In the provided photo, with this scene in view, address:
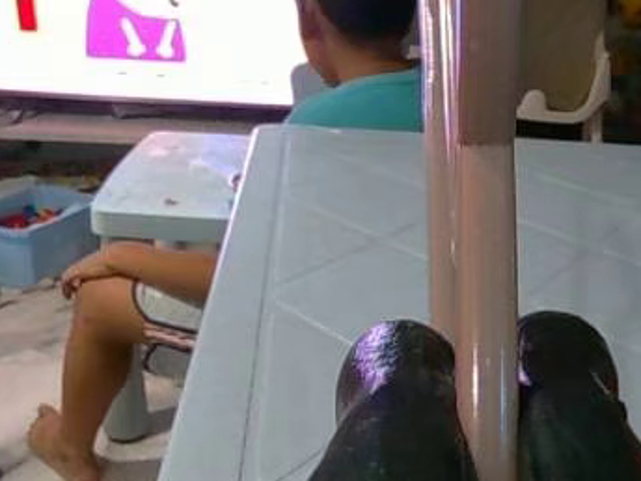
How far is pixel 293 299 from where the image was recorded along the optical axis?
0.387 m

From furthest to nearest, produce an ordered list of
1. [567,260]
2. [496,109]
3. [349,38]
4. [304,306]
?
1. [349,38]
2. [567,260]
3. [304,306]
4. [496,109]

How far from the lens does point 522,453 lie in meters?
0.072

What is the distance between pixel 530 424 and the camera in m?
0.074

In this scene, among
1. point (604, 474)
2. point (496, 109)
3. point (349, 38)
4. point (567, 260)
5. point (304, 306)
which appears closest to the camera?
point (604, 474)

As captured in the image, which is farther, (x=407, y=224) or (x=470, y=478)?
(x=407, y=224)

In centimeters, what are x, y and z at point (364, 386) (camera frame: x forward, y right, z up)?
(8.3, 0.5, -1.6)

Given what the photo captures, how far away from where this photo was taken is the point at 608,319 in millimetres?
395

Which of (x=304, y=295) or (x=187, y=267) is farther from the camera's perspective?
(x=187, y=267)

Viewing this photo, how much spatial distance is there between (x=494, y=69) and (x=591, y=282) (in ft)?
1.249

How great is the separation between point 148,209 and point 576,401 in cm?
119.6

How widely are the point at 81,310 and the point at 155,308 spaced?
0.130m

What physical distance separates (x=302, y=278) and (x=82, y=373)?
903mm

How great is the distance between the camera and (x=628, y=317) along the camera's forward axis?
0.397 metres

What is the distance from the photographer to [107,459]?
1363 mm

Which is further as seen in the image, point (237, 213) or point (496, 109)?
point (237, 213)

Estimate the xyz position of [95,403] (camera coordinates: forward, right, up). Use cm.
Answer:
(125.4, -35.9, -26.4)

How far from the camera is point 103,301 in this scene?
1.143 meters

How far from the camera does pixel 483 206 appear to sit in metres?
0.085

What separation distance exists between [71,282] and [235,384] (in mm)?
913

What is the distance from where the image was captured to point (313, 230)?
47.9 cm

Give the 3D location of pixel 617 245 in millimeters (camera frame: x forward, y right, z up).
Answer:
(490, 198, -2)
